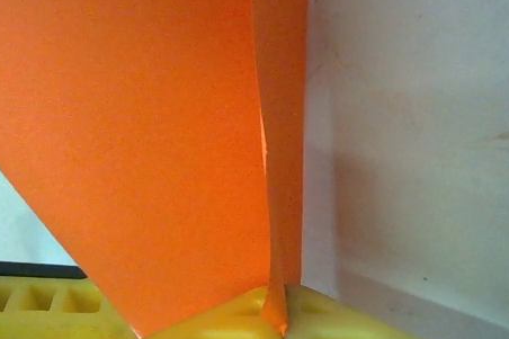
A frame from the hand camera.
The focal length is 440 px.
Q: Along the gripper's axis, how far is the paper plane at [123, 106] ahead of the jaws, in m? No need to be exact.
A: The along-axis distance from the fingertips to the paper plane at [123, 106] works out to 0.04 metres.
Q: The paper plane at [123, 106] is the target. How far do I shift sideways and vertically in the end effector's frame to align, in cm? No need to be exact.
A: Aligning the claw with the paper plane at [123, 106] in the gripper frame takes 4 centimetres left and 3 centimetres up.
